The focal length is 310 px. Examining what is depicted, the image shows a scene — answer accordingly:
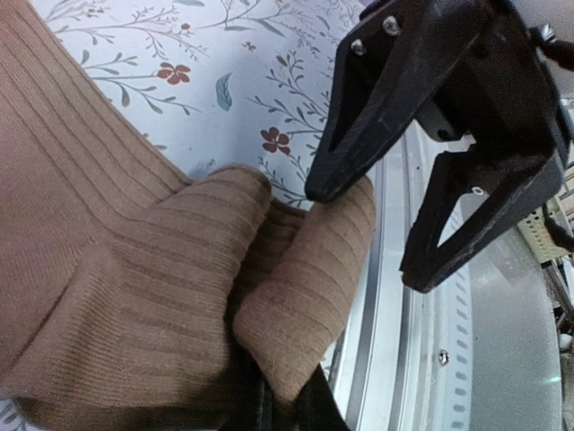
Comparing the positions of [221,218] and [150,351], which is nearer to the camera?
[150,351]

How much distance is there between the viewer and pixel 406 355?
0.141 m

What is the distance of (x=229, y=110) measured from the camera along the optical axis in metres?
0.144

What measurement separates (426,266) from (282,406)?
69mm

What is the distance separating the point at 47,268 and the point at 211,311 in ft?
0.158

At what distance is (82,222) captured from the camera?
0.078 metres

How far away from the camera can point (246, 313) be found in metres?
0.083

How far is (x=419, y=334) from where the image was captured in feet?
0.497

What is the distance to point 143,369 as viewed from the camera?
66mm

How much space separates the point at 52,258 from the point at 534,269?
0.579 metres

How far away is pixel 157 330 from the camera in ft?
0.242

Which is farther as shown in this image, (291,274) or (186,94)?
(186,94)

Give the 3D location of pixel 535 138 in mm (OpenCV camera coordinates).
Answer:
(98, -28, 89)

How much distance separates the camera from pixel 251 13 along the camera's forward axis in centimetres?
20.6

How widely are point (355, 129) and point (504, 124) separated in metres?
0.071

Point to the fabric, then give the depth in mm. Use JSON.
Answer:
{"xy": [134, 269], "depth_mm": 78}

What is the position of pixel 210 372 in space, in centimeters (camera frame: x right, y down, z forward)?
(-2.1, 4.5, 7.6)

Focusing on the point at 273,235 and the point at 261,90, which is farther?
the point at 261,90
